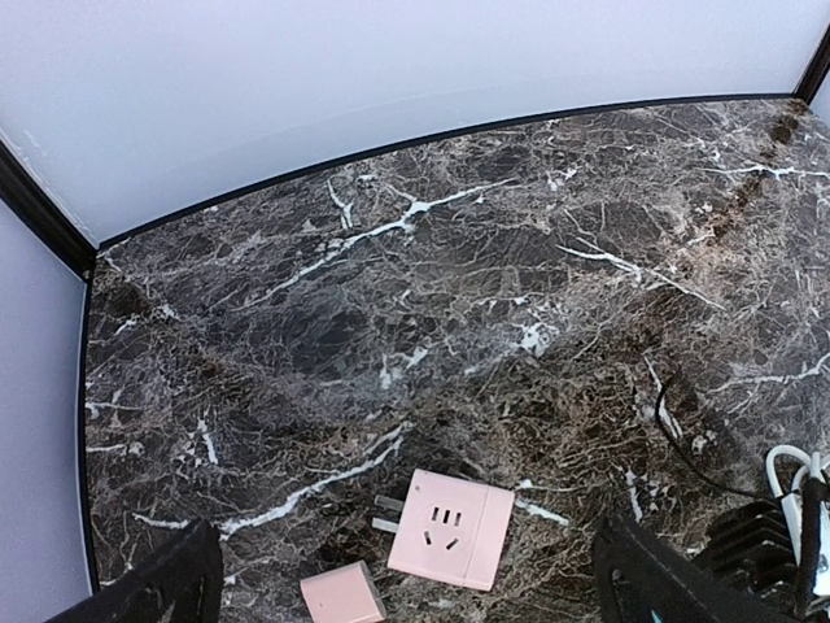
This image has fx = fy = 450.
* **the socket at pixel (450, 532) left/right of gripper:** right
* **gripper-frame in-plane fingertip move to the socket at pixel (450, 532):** right: 22 millimetres and down: 111 millimetres
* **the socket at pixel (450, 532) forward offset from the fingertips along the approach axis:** 92 millimetres
